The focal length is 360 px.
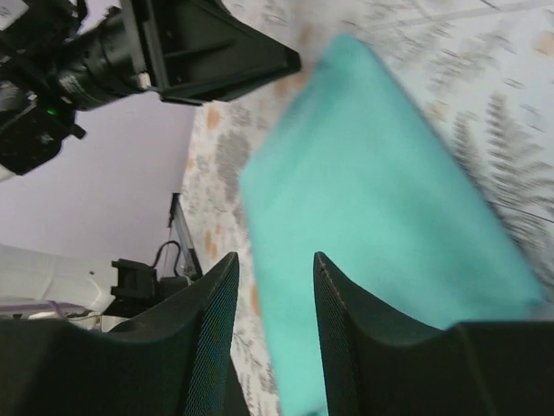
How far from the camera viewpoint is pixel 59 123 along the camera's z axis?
0.293 metres

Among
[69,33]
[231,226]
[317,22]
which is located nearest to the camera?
[69,33]

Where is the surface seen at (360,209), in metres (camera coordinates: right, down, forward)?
(0.054, 0.001, 0.230)

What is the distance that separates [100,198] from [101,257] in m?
0.157

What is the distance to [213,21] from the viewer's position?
232 millimetres

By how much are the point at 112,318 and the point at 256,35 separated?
47.3 cm

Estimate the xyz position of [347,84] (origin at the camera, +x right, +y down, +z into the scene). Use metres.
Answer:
(0.051, -0.090, 0.260)

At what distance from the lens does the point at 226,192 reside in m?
0.521

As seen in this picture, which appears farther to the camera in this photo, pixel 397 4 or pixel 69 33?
pixel 69 33

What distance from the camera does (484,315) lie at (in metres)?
0.153

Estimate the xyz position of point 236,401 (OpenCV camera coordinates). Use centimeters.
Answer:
(-5.0, 23.7, 43.2)

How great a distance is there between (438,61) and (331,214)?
115 mm

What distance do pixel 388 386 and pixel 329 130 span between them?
0.235 m

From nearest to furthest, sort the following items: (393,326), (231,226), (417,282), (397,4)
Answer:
1. (393,326)
2. (417,282)
3. (397,4)
4. (231,226)

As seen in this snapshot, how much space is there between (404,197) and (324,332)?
116 millimetres

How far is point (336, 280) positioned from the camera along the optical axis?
10.8cm

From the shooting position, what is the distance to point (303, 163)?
0.297 m

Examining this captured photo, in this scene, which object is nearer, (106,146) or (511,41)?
(511,41)

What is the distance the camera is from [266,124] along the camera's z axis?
1.347 ft

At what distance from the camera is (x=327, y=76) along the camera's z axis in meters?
0.283

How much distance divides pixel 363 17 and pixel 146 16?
0.510 feet

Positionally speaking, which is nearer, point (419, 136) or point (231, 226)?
point (419, 136)

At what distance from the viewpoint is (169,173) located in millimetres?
816
